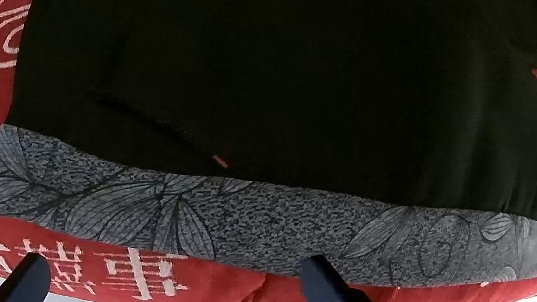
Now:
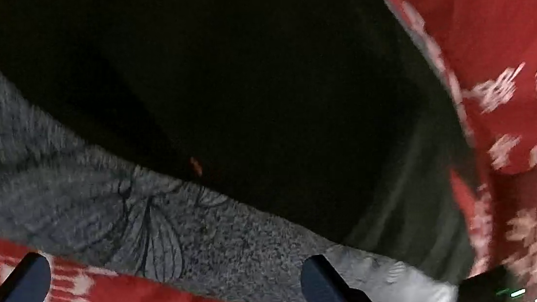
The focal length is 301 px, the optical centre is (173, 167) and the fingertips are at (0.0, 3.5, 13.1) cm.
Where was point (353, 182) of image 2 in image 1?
[404, 134]
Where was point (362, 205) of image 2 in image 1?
[419, 157]
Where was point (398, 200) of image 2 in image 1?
[476, 141]
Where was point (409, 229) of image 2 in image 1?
[504, 173]
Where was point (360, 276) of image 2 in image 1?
[443, 238]
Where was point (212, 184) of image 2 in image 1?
[235, 174]
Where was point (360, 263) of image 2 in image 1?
[437, 223]
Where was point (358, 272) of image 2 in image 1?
[438, 234]
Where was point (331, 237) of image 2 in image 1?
[386, 200]
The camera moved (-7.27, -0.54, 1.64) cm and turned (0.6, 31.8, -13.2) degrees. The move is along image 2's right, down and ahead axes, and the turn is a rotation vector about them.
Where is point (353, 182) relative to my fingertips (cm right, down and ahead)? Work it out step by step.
Same point in image 1: (404, 134)
Lens distortion: too large to triangulate
Depth: about 16.9 cm
Right of the camera: about 11.6 cm
Down from the camera: about 1.0 cm
From the fingertips = (right, down, depth) - fingertips = (11.6, 1.0, 16.9) - (0.0, 3.5, 13.1) = (11.6, -2.5, 3.8) cm
Between the fingers? no
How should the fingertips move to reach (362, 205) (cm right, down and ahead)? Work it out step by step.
Same point in image 1: (419, 157)
Lens distortion: too large to triangulate
Depth: about 17.2 cm
Right of the camera: about 12.6 cm
Down from the camera: about 2.5 cm
From the fingertips = (right, down, depth) - fingertips = (12.6, 2.5, 17.2) - (0.0, 3.5, 13.1) = (12.6, -1.0, 4.1) cm
Between the fingers? no
